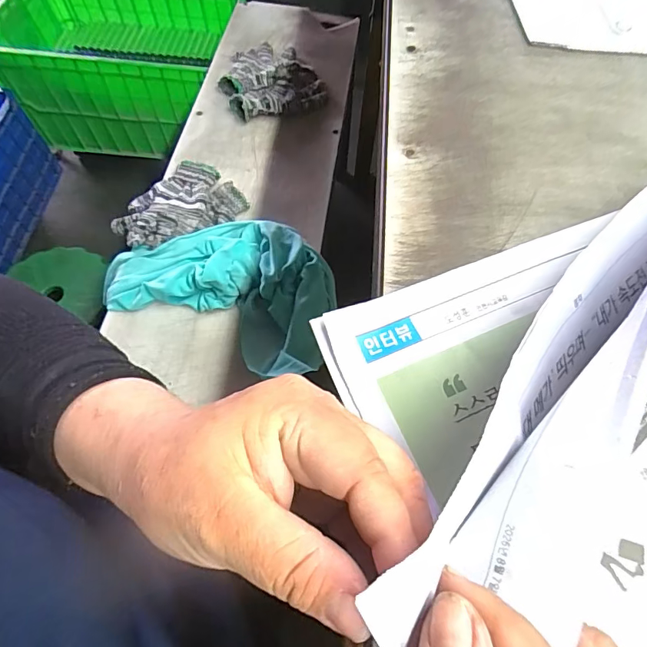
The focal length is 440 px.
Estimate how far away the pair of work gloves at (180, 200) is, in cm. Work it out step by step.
Opposite edges: (128, 248), (222, 176)
True size ≈ 20.4 cm
Apparent size = sqrt((222 - 128)^2 + (248 - 176)^2) = 118 px
Distance = focal length * true size / apparent size = 440 * 20.4 / 118 = 76.1 cm
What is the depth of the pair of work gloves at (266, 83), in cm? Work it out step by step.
Opposite edges: (218, 86), (326, 87)
True size ≈ 23.0 cm
Apparent size = sqrt((326 - 218)^2 + (87 - 86)^2) = 108 px
Distance = focal length * true size / apparent size = 440 * 23.0 / 108 = 93.7 cm
